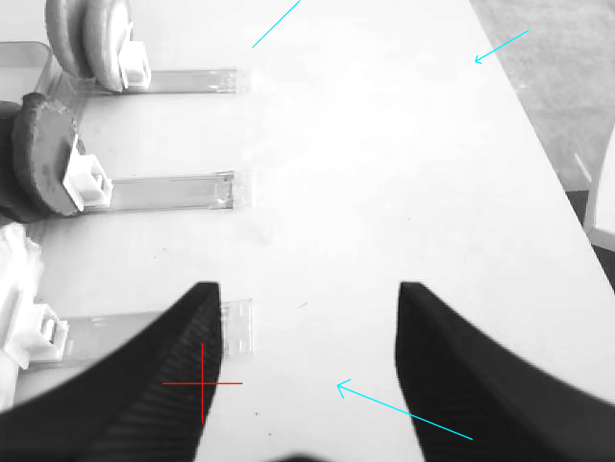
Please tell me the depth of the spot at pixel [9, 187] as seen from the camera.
roughly 26.9 centimetres
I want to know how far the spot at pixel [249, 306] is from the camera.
roughly 30.6 centimetres
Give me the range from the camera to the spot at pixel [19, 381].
roughly 26.6 centimetres
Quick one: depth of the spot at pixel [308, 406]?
roughly 27.2 centimetres
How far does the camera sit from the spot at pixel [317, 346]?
roughly 29.3 centimetres
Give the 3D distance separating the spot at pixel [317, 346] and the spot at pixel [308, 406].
roughly 3.6 centimetres
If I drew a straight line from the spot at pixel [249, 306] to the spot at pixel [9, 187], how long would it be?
roughly 15.6 centimetres
